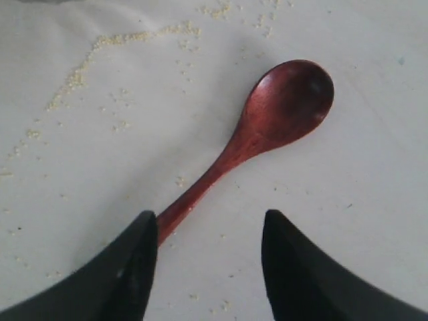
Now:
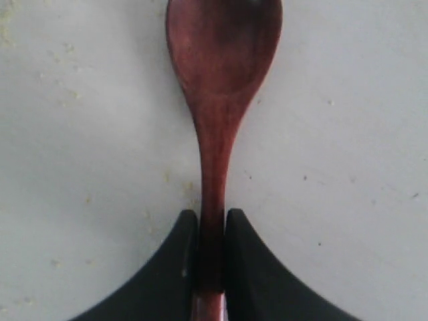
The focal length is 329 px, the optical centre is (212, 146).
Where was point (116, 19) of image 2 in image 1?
[153, 70]
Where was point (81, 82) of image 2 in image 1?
[126, 109]
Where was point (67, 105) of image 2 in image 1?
[115, 124]
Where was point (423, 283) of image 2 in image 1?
[351, 263]
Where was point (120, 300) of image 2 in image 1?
on the gripper
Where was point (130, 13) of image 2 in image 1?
[163, 67]
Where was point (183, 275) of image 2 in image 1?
on the gripper
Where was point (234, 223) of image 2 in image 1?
on the gripper
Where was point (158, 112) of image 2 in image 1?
[176, 132]
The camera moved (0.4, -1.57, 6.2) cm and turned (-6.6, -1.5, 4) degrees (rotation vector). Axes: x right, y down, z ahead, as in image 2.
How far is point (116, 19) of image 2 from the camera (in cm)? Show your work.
Same point in image 1: (153, 70)
Lens distortion: small
Corrected for the turn = (153, 70) rotated by (6.6, 1.5, -4) degrees = (153, 33)
Shift in x = 153 − 116 = 37 px
Pixels from centre = 153 − 212 = -59 px
Depth = (focal length × move right − pixels from centre × move ahead) ÷ shift = (329 × 0.4 − (-59) × 6.2) ÷ 37 = (131.6 − (-365.8)) ÷ 37 = 497.4 ÷ 37 = 13.4 cm
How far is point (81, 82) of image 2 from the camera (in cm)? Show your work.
Same point in image 1: (126, 109)
Lens distortion: small
Corrected for the turn = (126, 109) rotated by (6.6, 1.5, -4) degrees = (130, 76)
Shift in x = 130 − 81 = 49 px
Pixels from centre = 130 − 212 = -82 px
Depth = (focal length × move right − pixels from centre × move ahead) ÷ shift = (329 × 0.4 − (-82) × 6.2) ÷ 49 = (131.6 − (-508.4)) ÷ 49 = 640 ÷ 49 = 13.1 cm
